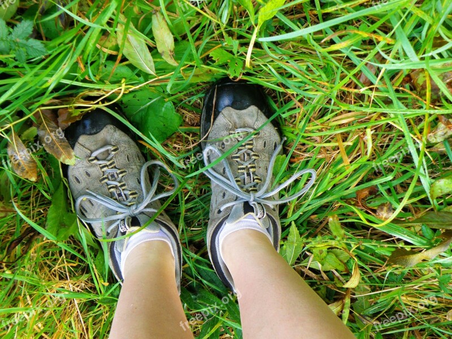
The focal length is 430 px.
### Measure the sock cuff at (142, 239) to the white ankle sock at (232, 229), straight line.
11.0 centimeters

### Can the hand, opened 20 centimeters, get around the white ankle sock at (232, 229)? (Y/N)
Y

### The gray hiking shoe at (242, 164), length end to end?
27.0 centimeters

